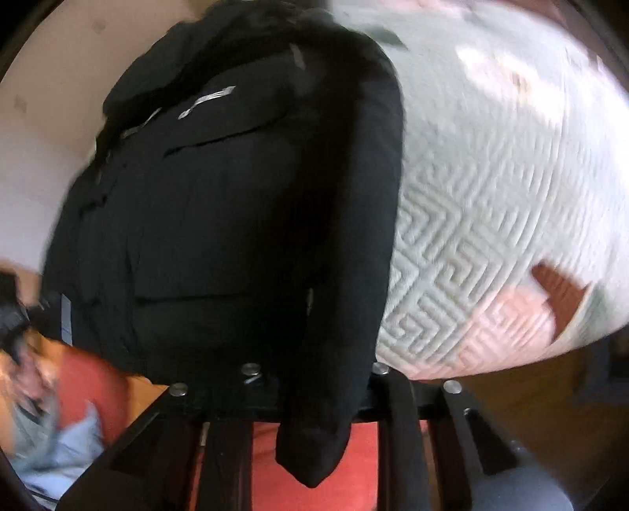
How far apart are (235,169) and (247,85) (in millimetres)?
113

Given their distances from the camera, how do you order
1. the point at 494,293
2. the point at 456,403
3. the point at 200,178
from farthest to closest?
the point at 200,178, the point at 494,293, the point at 456,403

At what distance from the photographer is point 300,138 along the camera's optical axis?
0.168m

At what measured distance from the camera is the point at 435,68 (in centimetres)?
17.8

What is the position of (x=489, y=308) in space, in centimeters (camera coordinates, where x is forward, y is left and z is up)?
(13.1, -12.0, -3.3)

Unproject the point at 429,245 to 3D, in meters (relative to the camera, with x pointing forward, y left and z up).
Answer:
(0.142, -0.074, 0.009)

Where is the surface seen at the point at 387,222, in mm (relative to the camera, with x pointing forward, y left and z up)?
(98, -31, 16)

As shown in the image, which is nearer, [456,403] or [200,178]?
[456,403]

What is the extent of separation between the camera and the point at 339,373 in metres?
0.074

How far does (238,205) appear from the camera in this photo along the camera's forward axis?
0.526 ft

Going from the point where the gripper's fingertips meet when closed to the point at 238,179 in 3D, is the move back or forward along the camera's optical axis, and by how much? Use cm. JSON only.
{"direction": "forward", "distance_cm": 3.8}

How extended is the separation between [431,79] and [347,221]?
0.217m

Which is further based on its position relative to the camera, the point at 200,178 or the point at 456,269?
the point at 200,178

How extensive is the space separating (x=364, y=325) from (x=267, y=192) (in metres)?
0.114

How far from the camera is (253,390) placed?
0.069 metres

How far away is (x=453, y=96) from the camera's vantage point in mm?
163

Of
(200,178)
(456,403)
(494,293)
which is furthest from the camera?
(200,178)

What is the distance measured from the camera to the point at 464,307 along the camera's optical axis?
0.445 feet

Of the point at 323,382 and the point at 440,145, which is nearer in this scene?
the point at 323,382

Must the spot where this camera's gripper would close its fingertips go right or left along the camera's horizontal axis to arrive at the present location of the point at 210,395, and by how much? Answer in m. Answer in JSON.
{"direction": "left", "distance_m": 0.035}

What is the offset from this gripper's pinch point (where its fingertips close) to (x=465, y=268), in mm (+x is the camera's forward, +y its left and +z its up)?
(5, -97, 31)

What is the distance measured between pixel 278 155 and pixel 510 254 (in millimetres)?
182

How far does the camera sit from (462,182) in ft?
0.464

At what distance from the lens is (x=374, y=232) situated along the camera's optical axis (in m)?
0.094

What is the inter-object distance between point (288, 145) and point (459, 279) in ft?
0.508

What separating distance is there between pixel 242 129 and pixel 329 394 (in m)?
0.205

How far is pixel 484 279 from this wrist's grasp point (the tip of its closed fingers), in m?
0.114
